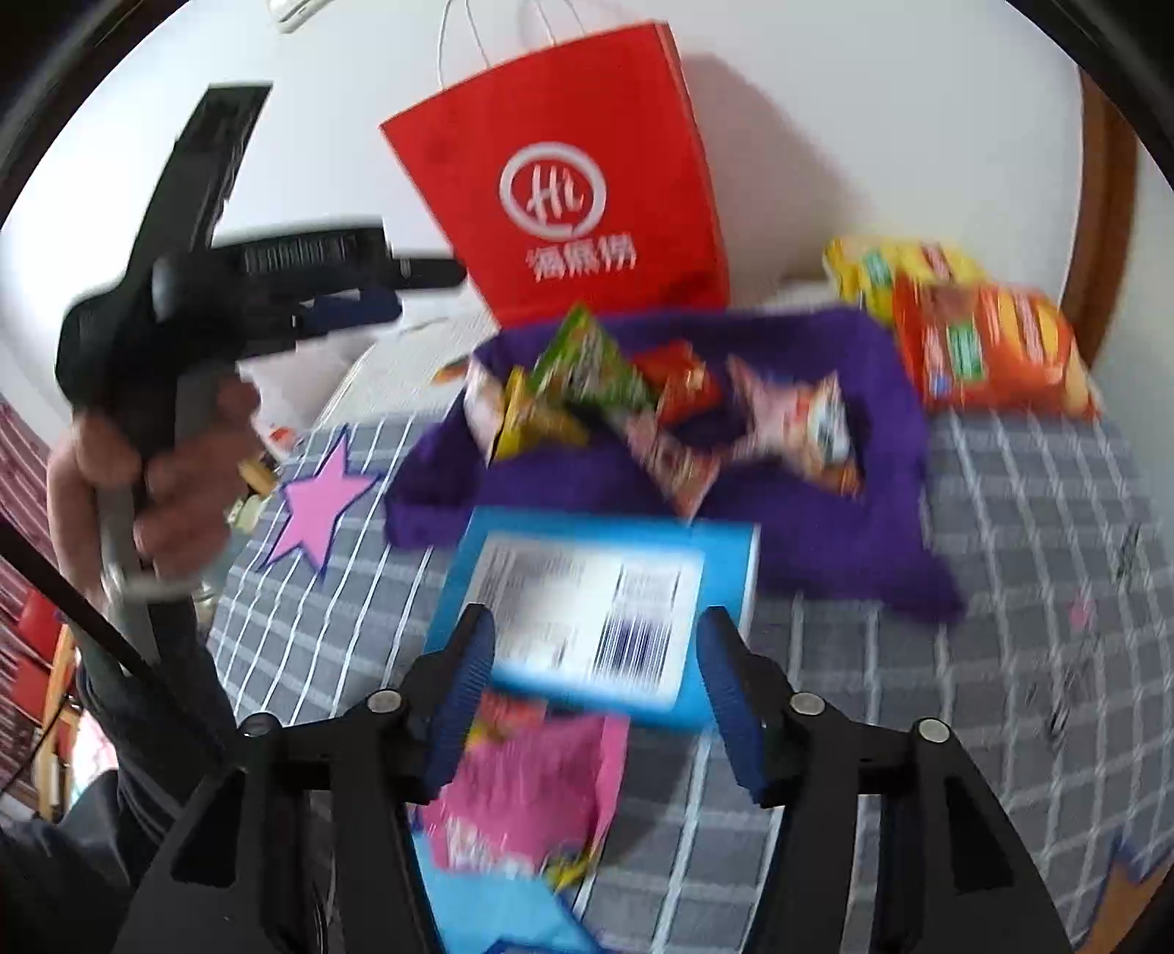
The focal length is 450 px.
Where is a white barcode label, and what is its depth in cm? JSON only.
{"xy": [580, 614], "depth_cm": 19.6}
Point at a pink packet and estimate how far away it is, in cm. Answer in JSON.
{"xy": [527, 803], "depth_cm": 16.0}
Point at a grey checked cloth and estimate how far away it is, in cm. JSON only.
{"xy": [662, 879], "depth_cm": 15.8}
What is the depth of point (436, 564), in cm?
31.2
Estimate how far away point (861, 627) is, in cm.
20.4
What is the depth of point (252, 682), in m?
0.292
